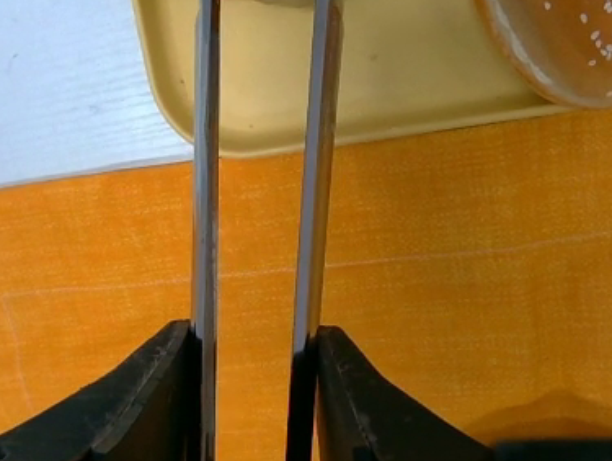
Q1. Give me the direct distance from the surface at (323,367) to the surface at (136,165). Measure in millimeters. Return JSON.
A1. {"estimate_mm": 161}

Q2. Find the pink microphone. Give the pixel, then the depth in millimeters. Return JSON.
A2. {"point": null, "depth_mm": null}

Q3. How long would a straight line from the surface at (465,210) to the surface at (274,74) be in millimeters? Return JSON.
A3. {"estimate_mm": 87}

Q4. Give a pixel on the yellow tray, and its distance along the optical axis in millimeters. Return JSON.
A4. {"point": [418, 74], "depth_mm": 233}

